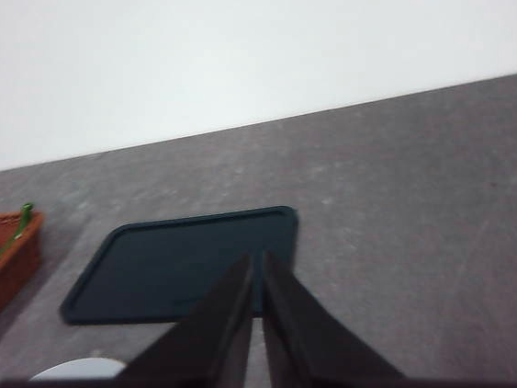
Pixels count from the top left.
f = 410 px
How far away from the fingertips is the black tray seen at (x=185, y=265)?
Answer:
38 centimeters
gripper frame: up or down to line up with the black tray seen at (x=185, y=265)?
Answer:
down
